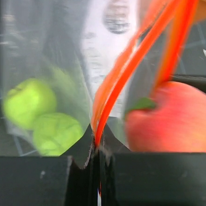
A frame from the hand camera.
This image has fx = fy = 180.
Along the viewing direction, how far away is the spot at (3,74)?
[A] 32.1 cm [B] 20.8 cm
A

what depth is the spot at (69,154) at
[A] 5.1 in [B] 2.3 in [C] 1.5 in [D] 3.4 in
D

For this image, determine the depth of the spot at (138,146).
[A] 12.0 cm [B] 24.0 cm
A

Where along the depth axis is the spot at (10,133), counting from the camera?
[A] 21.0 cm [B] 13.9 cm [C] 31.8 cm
C

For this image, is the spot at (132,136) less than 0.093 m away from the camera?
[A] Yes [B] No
B

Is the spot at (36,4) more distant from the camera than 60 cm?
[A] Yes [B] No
B

